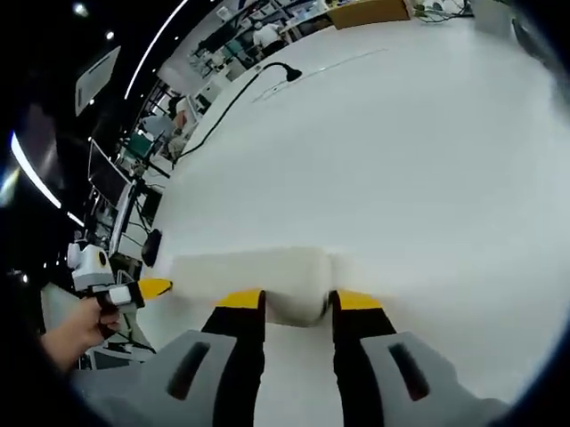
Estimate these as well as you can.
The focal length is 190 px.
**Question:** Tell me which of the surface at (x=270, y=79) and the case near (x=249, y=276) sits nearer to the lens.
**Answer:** The case near (x=249, y=276) sits closer.

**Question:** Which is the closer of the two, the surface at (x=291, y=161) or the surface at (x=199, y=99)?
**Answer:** The surface at (x=291, y=161) sits closer.

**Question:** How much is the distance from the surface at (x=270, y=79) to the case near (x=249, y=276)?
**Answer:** Roughly 52 centimetres.

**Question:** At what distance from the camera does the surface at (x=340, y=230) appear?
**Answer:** Roughly 15 centimetres from the viewpoint.

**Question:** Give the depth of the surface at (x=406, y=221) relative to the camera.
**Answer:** 12 centimetres.

